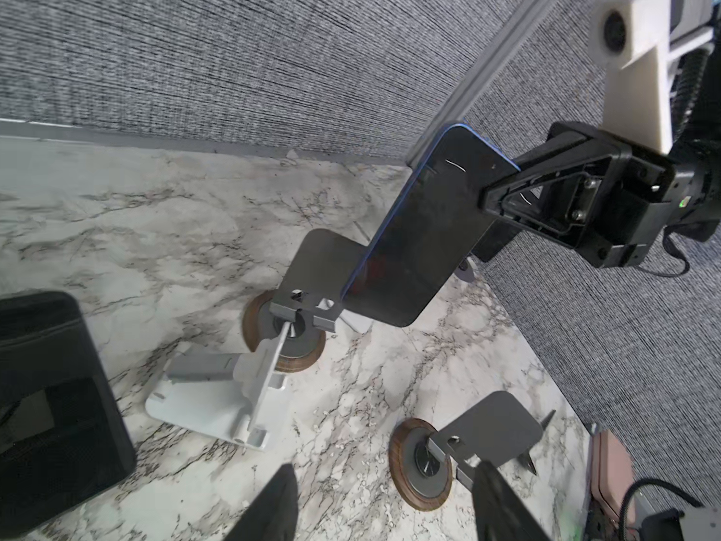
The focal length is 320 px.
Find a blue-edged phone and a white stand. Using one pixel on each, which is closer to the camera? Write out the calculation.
Blue-edged phone: pixel (433, 227), depth ≈ 23.4 cm
White stand: pixel (221, 395), depth ≈ 28.3 cm
Depths: 23.4 < 28.3
Closer: blue-edged phone
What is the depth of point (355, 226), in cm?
54.0
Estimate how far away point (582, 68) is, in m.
0.61
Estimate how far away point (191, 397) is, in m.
0.27
